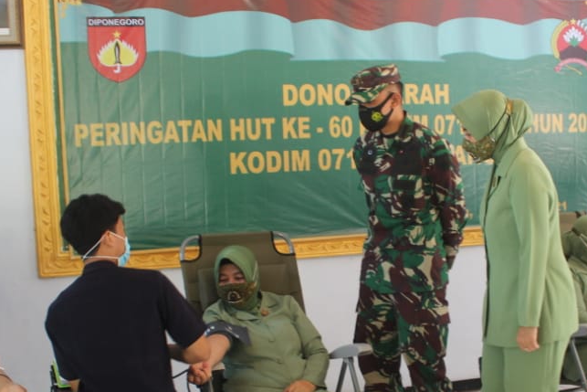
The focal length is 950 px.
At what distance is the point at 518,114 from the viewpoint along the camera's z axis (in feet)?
10.8

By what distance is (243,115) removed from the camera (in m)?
4.86

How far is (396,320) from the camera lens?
3.78 m

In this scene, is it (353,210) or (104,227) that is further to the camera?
(353,210)

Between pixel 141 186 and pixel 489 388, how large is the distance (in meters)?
2.07

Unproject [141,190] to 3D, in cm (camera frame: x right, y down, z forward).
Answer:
(-74, -2, 469)

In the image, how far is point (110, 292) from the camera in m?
2.80

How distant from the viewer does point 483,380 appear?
3459 millimetres

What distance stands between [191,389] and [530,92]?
253cm

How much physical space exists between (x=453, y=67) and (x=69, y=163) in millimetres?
2115

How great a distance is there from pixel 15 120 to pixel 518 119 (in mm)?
2402

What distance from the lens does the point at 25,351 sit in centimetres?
456

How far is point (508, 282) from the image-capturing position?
325 cm

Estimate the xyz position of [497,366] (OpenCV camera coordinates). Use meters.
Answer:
(0.74, 0.62, 3.37)

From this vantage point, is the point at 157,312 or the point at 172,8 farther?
the point at 172,8

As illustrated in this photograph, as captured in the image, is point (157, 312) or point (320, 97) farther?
point (320, 97)

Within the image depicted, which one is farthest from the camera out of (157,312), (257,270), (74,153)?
(74,153)

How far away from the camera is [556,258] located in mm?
3277

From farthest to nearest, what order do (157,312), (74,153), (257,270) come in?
(74,153) > (257,270) > (157,312)

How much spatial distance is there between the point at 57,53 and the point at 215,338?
1962mm

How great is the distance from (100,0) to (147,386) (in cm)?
237

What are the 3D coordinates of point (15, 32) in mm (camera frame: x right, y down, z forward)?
(-1264, -742, 4503)

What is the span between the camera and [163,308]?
9.39 ft
